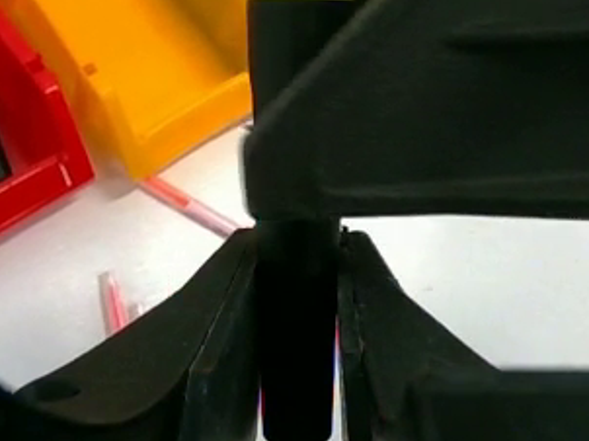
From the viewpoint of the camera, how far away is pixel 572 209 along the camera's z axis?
10.0 cm

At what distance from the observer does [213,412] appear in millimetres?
81

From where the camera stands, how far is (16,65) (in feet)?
1.329

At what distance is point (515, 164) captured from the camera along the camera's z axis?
0.339 feet

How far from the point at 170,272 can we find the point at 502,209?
0.386 m

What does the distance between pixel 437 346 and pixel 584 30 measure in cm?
4.4

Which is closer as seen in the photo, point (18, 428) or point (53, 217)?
point (18, 428)

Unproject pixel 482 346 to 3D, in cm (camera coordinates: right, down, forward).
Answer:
(12.9, 8.5, 52.7)

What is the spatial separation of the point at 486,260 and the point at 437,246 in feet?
0.130

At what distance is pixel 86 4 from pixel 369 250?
424 millimetres

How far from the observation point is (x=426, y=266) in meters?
0.529

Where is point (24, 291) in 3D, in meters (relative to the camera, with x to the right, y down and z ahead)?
(-0.153, 0.039, 0.445)

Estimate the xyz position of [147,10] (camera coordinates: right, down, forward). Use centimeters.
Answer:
(-9.9, -14.2, 51.1)

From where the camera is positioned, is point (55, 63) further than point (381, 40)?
Yes

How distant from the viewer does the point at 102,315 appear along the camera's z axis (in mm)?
455

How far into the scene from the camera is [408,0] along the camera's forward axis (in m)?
0.099

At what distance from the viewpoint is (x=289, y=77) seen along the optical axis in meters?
0.111

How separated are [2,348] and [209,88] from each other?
0.203 metres

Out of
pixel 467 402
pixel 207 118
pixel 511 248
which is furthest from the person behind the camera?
pixel 511 248

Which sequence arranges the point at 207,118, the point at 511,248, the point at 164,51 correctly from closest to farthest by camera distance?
1. the point at 207,118
2. the point at 164,51
3. the point at 511,248

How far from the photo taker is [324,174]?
10.8 centimetres

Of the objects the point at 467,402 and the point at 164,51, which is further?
the point at 164,51

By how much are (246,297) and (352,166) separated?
0.077 feet
